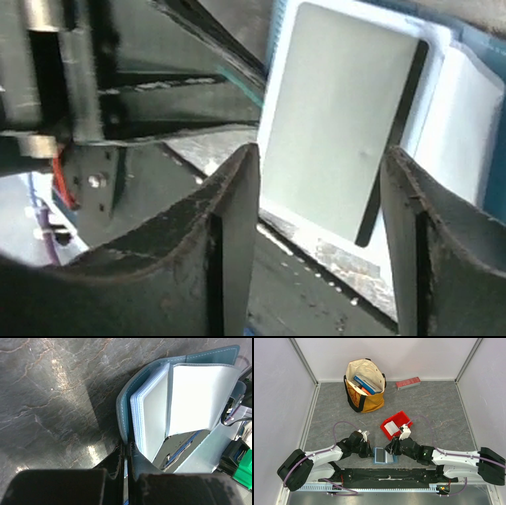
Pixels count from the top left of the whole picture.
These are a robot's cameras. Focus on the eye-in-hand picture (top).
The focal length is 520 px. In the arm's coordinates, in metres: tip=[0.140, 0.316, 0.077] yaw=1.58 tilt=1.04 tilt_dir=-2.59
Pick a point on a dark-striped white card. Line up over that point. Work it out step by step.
Dark-striped white card: at (331, 119)
Going straight down, the gripper lands at: (407, 140)
Gap right in the image ~ -0.029 m
Gap up in the image ~ 0.006 m
Image right, in the arm's axes = (cos(yaw), sin(yaw)) = (cos(1.58), sin(1.58)) = (-0.009, 1.000)
Image up, in the arm's axes = (-sin(yaw), cos(yaw)) = (-1.000, -0.009)
Move = gap right * image right + gap up * image up = -0.029 * (-0.009, 1.000) + 0.006 * (-1.000, -0.009) = (-0.006, -0.029) m
Target = tip + move = (0.140, 0.316) + (-0.006, -0.029) = (0.134, 0.287) m
Length of the move = sqrt((-0.006)**2 + (-0.029)**2) = 0.030 m
Already lined up (within 0.02 m)? 0.030 >= 0.02, so no
